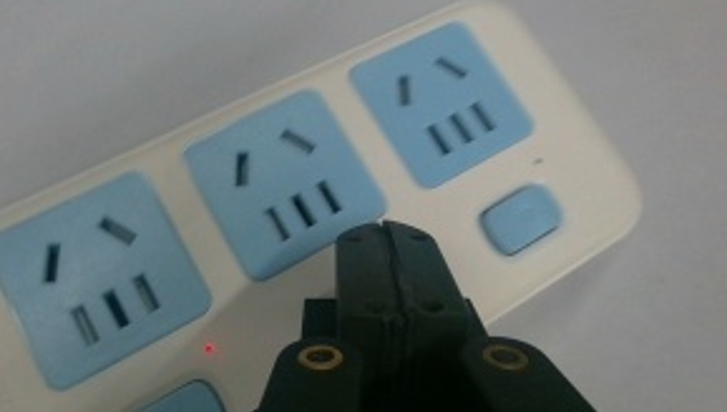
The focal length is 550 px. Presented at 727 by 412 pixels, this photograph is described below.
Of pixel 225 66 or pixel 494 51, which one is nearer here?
pixel 494 51

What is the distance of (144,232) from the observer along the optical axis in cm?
10.8

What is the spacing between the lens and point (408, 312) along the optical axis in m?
0.077

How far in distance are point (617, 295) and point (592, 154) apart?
1.87 inches

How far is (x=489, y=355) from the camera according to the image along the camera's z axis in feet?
0.238

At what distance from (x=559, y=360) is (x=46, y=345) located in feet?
0.408

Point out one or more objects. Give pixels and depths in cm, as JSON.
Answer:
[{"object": "small red light", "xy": [210, 347], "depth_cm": 10.4}]

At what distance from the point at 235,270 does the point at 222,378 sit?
21 millimetres

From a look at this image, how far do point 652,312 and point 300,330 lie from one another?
0.107 meters

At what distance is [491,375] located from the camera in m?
0.068

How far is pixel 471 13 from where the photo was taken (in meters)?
0.141

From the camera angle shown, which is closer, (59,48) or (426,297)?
(426,297)

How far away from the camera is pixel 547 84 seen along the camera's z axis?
138 millimetres

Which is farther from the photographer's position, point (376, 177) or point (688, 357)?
point (688, 357)

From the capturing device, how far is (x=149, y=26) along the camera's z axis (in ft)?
0.520

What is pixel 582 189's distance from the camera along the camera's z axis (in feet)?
0.428

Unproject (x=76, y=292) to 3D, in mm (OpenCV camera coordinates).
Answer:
(-56, 17, 102)

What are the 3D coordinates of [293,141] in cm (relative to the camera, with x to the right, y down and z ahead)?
(-1.6, -1.4, 12.0)
